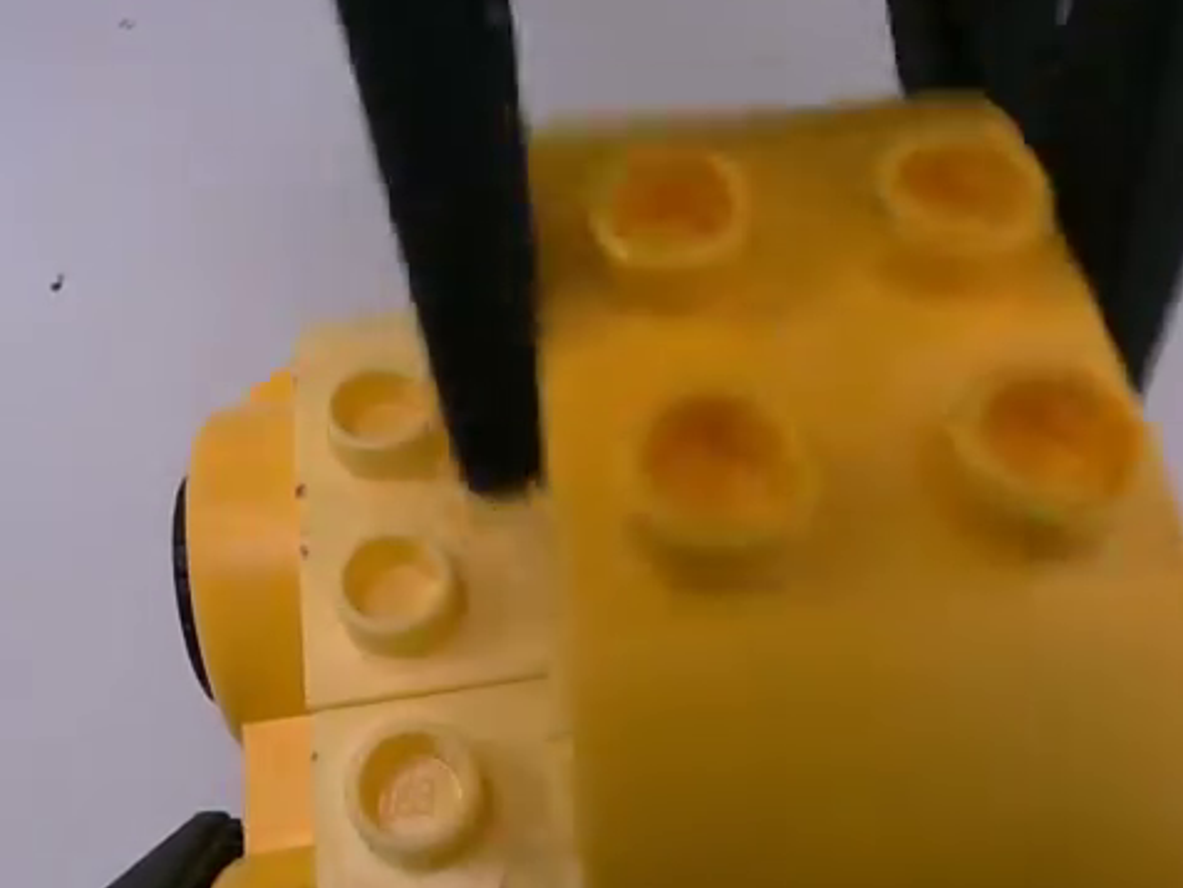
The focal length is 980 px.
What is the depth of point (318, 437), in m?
0.086
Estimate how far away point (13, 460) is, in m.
0.133
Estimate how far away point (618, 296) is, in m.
0.055
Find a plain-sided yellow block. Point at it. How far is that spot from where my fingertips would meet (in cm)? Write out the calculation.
Where the fingertips would meet: pixel (558, 869), depth ~ 9.5 cm
Plain-sided yellow block: pixel (899, 675), depth ~ 4.6 cm
Ahead = object depth - fingertip depth = 4.6 - 9.5 = -4.9 cm
Right of the fingertips ~ 1.6 cm
Down from the fingertips ~ -2.7 cm
Straight-line distance = sqrt(ahead**2 + right**2 + down**2) = sqrt((-4.9)**2 + 1.6**2 + (-2.7)**2) = 5.8 cm
